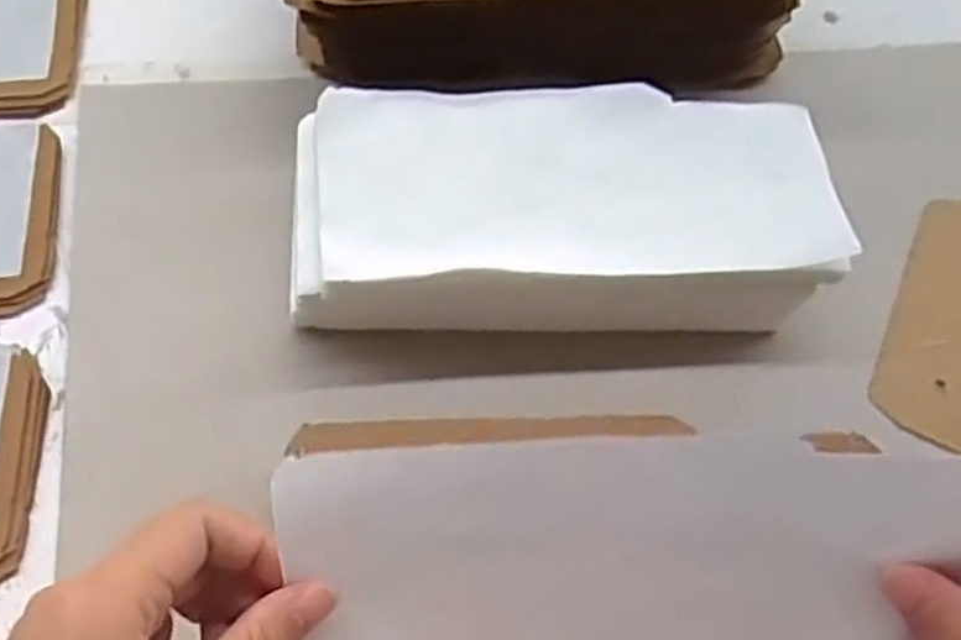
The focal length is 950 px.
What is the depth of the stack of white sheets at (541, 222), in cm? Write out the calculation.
Opposite edges: (293, 211), (845, 211)
Physical size ≈ 23.6 cm
Size in the image = 845 - 293 = 552 px
Distance = focal length * physical size / size in the image = 950 * 23.6 / 552 = 40.6 cm
